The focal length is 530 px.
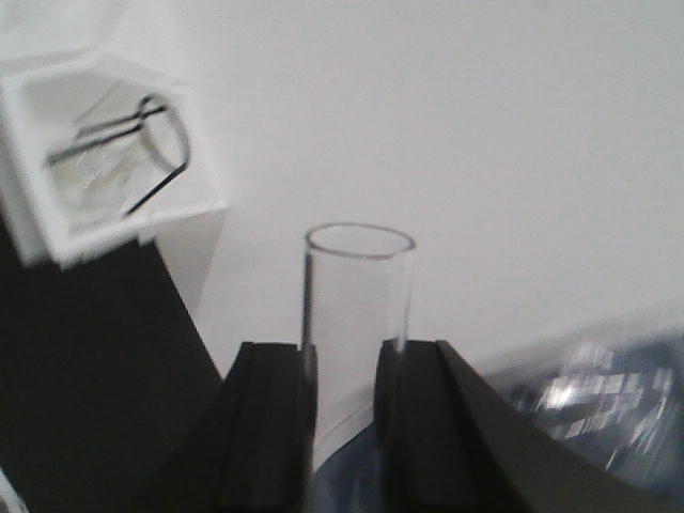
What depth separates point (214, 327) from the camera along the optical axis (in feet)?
2.26

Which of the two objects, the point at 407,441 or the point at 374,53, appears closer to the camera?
the point at 407,441

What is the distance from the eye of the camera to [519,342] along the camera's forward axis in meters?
0.65

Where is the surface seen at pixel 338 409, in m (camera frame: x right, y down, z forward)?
(-0.001, 0.039, 0.123)

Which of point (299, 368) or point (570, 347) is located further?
point (570, 347)

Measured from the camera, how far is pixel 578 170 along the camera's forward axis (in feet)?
1.99

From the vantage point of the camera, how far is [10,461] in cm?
43.4

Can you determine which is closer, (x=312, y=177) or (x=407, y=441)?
(x=407, y=441)

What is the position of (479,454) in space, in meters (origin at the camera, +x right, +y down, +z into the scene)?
(0.019, 0.030, 0.076)

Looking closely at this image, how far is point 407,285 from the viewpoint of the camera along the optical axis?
2.099ft

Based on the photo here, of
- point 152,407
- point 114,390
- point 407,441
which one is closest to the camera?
point 407,441

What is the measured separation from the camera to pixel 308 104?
2.013 feet

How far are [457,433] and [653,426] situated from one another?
2.103 ft

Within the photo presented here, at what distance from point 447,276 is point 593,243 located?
0.17 metres

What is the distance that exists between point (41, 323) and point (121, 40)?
0.29 meters

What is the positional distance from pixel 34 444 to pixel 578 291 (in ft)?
1.90

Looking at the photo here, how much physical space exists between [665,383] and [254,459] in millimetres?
676

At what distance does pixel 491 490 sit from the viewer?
0.07 metres

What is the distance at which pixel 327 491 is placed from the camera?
31.3cm

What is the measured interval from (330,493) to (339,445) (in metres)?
0.07

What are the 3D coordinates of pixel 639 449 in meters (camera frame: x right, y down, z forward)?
(0.333, 0.234, 0.603)

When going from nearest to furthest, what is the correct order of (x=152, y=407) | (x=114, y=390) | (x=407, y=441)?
(x=407, y=441)
(x=114, y=390)
(x=152, y=407)

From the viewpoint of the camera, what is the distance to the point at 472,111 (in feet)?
2.01
